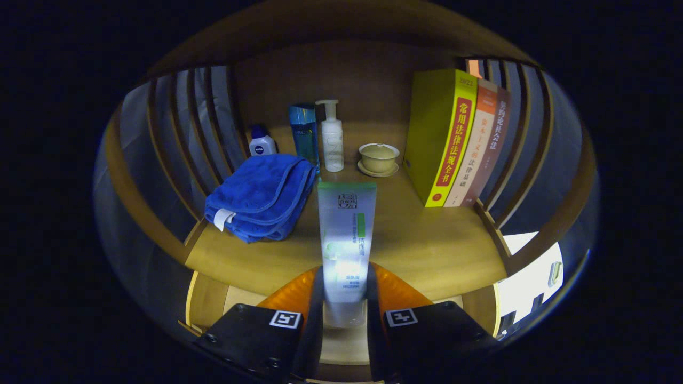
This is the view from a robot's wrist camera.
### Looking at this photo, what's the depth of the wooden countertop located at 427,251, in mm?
223mm

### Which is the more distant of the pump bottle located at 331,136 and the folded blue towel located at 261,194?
the pump bottle

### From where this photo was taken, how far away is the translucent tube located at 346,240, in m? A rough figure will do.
0.11m

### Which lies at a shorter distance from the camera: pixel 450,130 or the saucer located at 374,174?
pixel 450,130

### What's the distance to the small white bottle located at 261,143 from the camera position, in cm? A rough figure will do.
36cm

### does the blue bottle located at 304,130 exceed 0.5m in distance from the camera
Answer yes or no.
no

